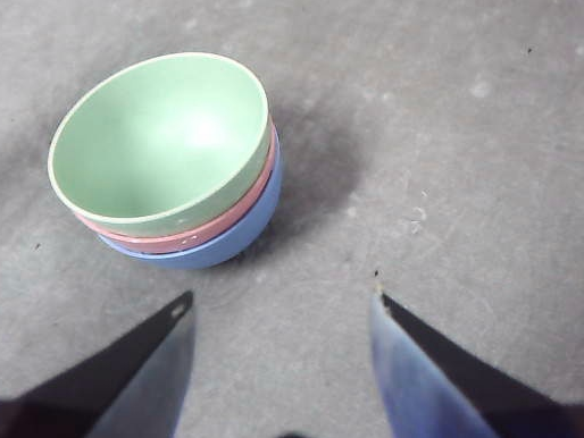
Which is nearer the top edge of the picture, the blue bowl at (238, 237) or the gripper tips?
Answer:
the blue bowl at (238, 237)
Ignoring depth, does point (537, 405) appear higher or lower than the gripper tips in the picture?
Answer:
lower
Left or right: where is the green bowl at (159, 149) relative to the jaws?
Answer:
left
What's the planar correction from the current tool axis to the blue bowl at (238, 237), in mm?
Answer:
left 31 / down 73
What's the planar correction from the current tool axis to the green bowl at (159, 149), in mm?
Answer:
left 102 / down 37
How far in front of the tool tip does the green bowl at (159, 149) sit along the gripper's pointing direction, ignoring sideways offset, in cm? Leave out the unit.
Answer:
29.4
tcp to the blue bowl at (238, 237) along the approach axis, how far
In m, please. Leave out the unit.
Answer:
0.199
